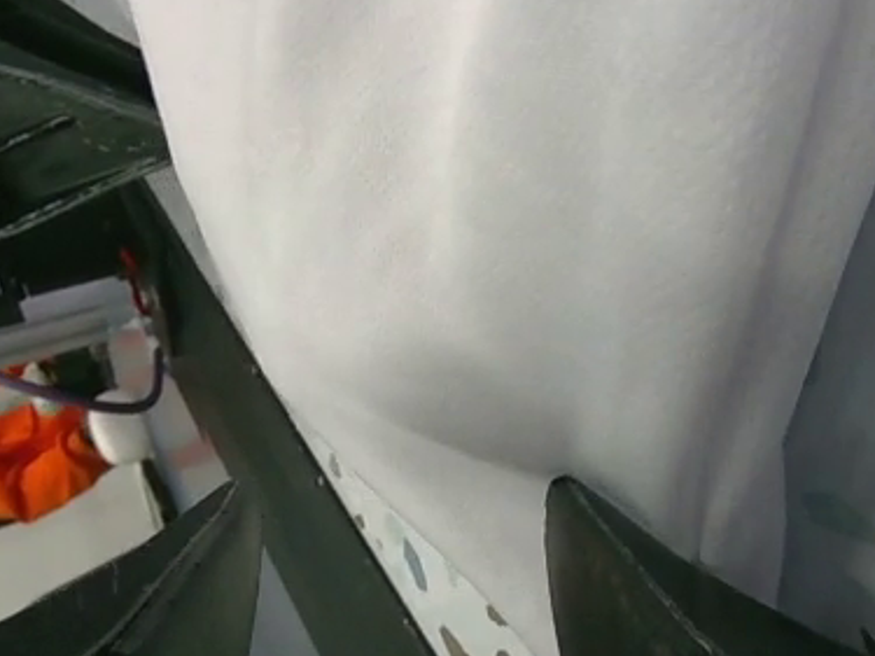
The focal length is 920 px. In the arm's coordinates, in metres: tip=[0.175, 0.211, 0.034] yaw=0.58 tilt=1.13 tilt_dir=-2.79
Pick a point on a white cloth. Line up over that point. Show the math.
White cloth: at (535, 99)
Spot straight below the gripper: (485, 474)
Gap right in the image ≈ 0.006 m
Gap up in the image ≈ 0.066 m
Image right, in the arm's axes = (cos(yaw), sin(yaw)) = (cos(0.58), sin(0.58)) = (0.836, 0.548)
Image up, in the arm's axes = (-sin(yaw), cos(yaw)) = (-0.548, 0.836)
Move = gap right · image right + gap up · image up = 0.006 · (0.836, 0.548) + 0.066 · (-0.548, 0.836) = (-0.031, 0.058) m
Goal = tip + move = (0.175, 0.211) + (-0.031, 0.058) = (0.144, 0.269) m
Distance to move = √((-0.031)² + 0.058²) = 0.066 m
Lined up before moving (within 0.02 m)? 0.066 ≥ 0.02, so no
